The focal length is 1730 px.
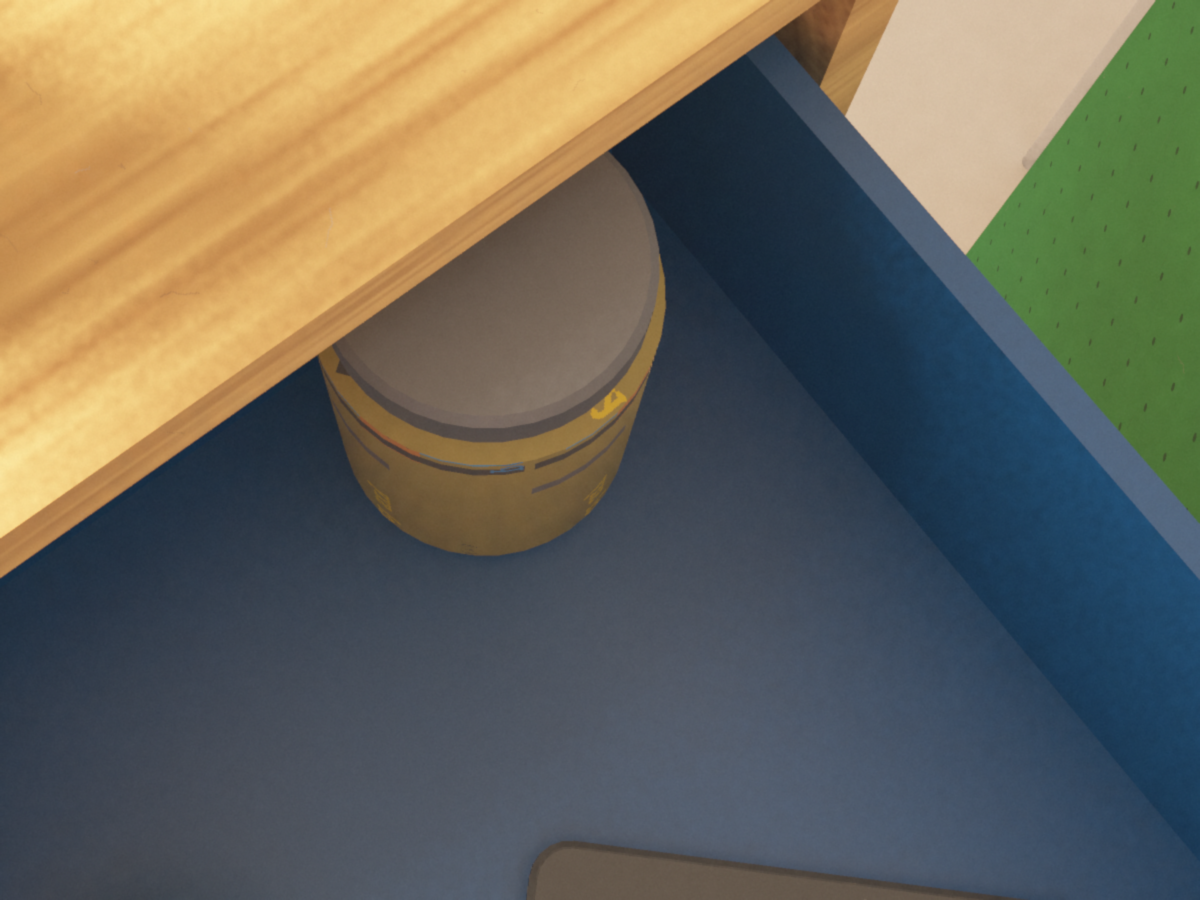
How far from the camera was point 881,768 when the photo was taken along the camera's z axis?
0.45 metres

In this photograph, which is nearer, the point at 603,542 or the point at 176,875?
the point at 176,875

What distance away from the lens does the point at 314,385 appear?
1.529 ft

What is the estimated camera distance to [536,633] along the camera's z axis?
45.3 cm

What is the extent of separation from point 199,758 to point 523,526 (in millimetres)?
104

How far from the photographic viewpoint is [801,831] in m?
0.45

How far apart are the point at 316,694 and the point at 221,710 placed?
24mm

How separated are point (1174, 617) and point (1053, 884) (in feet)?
0.35

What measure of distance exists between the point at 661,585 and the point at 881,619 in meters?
0.06

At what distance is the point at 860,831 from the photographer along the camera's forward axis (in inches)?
17.54

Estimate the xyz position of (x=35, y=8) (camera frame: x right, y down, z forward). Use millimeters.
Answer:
(-103, -80, 315)

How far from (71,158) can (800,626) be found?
233 millimetres

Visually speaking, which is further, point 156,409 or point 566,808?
point 566,808

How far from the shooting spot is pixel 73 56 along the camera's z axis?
1.026ft

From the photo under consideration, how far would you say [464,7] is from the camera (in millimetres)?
321

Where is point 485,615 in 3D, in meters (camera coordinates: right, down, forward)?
(-0.030, 0.043, 0.453)

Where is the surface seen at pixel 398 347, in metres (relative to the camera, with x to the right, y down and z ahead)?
(-0.040, -0.020, 0.343)

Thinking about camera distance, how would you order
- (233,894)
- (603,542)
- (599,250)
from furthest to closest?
(603,542)
(233,894)
(599,250)

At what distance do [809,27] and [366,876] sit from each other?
0.23 m

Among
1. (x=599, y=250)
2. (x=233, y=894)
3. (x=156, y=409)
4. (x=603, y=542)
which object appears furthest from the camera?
(x=603, y=542)

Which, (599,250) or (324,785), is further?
(324,785)

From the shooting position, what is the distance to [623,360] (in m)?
0.35

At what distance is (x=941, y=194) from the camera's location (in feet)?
6.27
